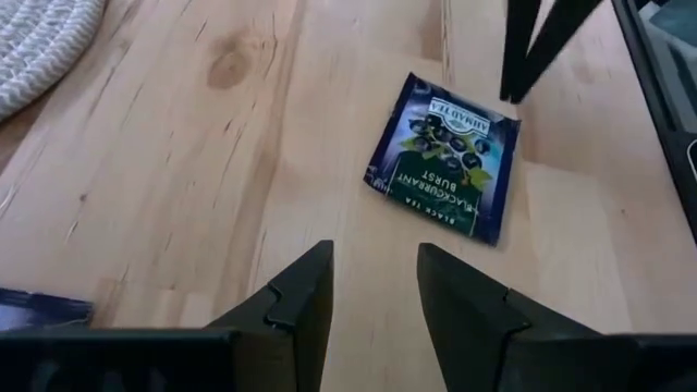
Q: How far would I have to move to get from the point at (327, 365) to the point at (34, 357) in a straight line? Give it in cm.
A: 10.3 cm
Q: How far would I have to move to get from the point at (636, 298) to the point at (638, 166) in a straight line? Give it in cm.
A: 8.1 cm
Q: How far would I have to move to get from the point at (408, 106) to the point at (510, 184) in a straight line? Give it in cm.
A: 6.4 cm
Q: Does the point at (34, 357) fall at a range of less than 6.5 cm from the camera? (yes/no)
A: yes
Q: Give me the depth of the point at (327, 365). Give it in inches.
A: 4.9 in
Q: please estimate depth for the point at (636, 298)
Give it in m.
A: 0.159 m
